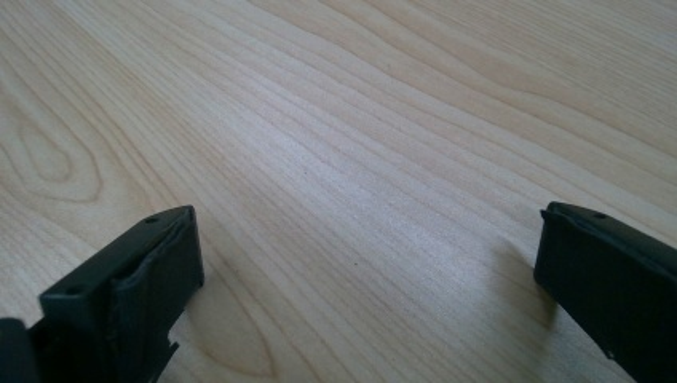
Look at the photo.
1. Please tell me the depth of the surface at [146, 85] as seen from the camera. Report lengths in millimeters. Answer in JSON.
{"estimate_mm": 153}
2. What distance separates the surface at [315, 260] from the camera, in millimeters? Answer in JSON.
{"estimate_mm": 123}
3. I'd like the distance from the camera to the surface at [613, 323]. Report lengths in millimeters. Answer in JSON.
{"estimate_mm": 71}
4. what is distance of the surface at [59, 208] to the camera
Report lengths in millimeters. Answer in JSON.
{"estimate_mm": 129}
